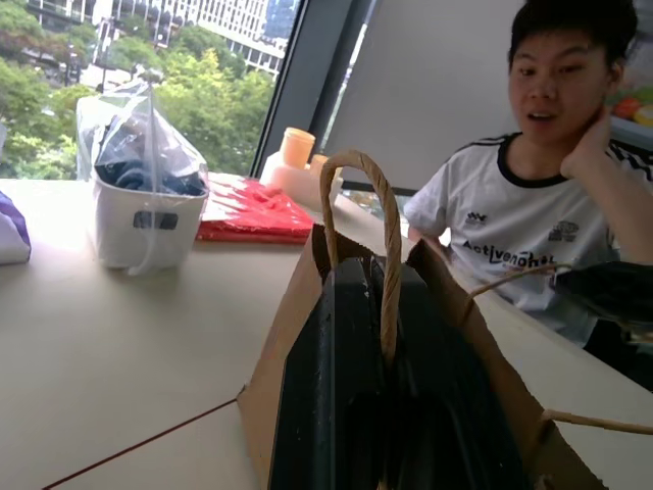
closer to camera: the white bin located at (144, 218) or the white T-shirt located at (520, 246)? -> the white bin
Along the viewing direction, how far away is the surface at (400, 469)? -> about 2.5 in
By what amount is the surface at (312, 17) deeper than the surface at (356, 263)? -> about 35.8 in
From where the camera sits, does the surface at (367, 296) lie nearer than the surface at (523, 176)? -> yep
